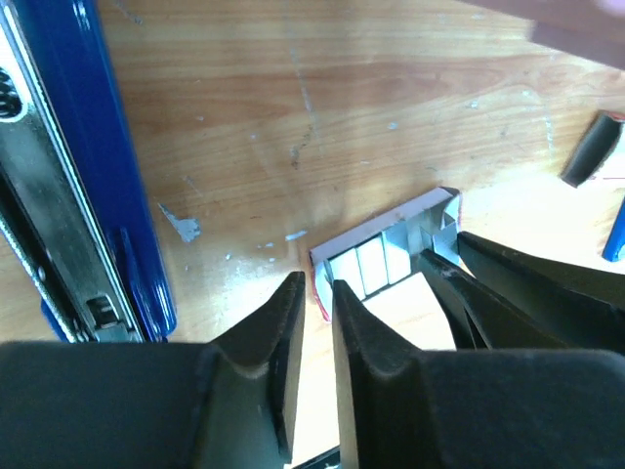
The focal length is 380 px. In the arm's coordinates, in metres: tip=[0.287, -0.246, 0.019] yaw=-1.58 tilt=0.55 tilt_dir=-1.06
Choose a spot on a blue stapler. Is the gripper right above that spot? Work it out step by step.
Blue stapler: at (76, 222)
Spot straight below the gripper: (306, 271)
Offset right in the image ≈ -0.067 m
Offset up in the image ≈ 0.057 m
Image right, in the arm's axes = (cos(yaw), sin(yaw)) = (cos(-1.58), sin(-1.58)) = (-0.009, -1.000)
Image up, in the arm's axes = (-sin(yaw), cos(yaw)) = (1.000, -0.009)
Move = offset right × image right + offset up × image up = -0.067 × (-0.009, -1.000) + 0.057 × (1.000, -0.009) = (0.058, 0.066) m
Goal = tip + move = (0.287, -0.246) + (0.058, 0.066) = (0.345, -0.180) m
Distance to move = √(0.058² + 0.066²) = 0.088 m
Lined up (within 0.02 m)? 0.088 ≥ 0.02, so no
